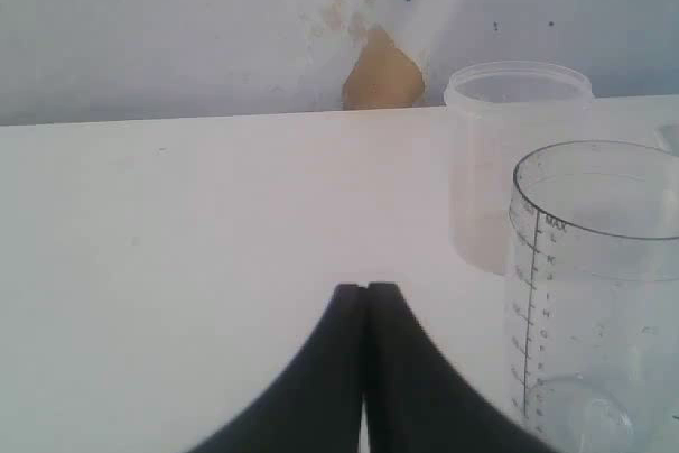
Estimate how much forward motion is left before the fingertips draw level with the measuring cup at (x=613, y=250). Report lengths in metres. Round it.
0.08
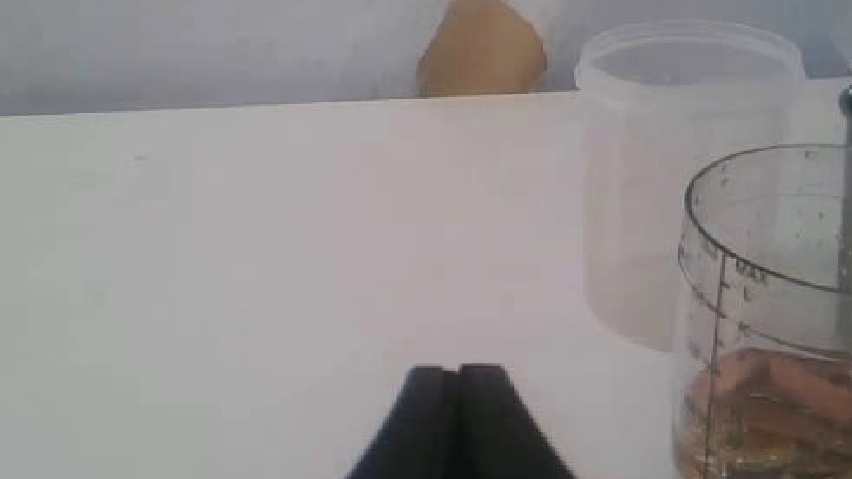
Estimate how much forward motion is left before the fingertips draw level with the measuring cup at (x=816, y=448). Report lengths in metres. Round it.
0.10
